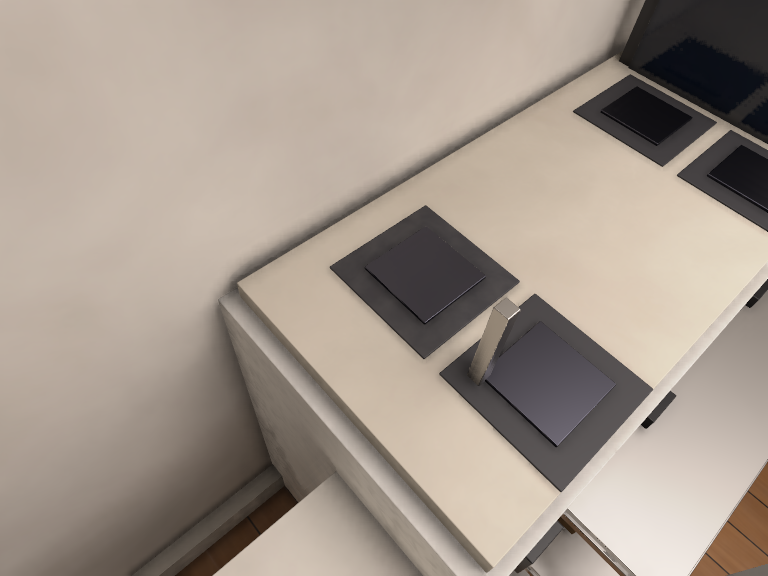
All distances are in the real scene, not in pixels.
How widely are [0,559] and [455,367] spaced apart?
2.792ft

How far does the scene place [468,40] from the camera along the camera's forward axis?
0.91 m

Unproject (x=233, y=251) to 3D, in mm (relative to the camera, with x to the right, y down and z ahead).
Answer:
(-230, -56, 843)

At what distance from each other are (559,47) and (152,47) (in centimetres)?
87.6

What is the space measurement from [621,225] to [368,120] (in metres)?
0.49

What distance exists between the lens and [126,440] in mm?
975

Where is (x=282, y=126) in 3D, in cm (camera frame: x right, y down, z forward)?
(-13.7, -21.9, 74.5)

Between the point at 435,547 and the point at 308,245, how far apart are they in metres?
0.49

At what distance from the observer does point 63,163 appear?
1.858ft

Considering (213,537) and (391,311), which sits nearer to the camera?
(391,311)

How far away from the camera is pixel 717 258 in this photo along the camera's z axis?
37.45 inches

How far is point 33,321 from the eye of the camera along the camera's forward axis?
66.9cm

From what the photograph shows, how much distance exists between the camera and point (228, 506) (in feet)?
4.83

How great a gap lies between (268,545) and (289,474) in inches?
22.31

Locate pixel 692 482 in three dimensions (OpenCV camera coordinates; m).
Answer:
(0.465, 0.293, 0.829)

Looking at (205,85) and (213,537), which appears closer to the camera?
(205,85)

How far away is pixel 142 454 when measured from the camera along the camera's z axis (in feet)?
3.42

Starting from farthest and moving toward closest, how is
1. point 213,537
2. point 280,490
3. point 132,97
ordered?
1. point 280,490
2. point 213,537
3. point 132,97

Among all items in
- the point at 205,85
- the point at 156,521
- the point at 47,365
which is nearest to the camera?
the point at 205,85

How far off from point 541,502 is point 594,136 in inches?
29.99

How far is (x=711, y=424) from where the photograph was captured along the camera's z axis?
88.6 centimetres

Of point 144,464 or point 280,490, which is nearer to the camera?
point 144,464

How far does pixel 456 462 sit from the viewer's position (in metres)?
0.72
